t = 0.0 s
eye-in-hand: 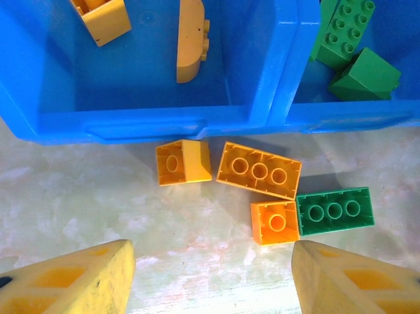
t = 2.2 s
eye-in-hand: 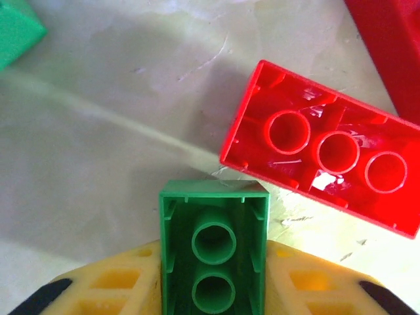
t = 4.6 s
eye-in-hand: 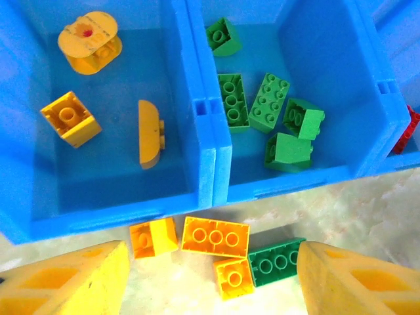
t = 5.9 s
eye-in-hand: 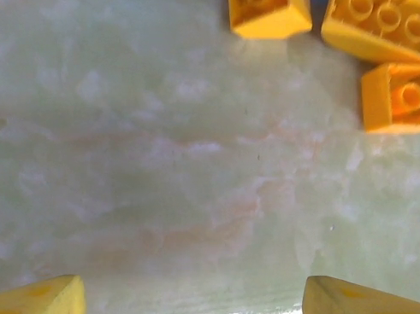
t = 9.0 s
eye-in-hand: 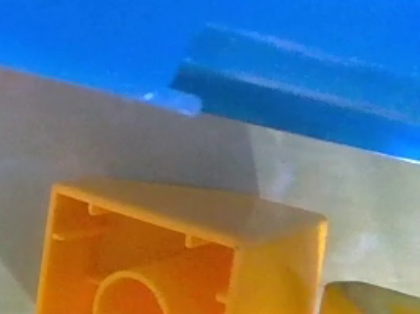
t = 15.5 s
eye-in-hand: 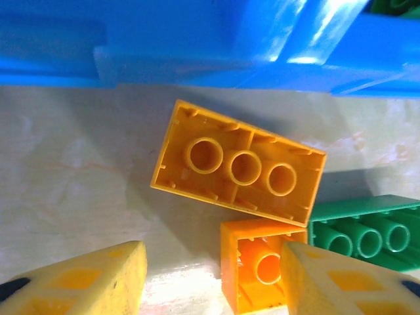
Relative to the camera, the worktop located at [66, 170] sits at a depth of 10.2 cm.
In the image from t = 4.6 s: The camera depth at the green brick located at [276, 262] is 25.7 cm.
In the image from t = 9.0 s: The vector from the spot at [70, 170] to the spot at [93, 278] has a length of 1.7 cm.
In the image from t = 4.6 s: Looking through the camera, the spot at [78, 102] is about 23.2 cm away.
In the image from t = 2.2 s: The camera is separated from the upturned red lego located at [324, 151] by 8.5 cm.
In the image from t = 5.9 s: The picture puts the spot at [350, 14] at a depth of 17.2 cm.
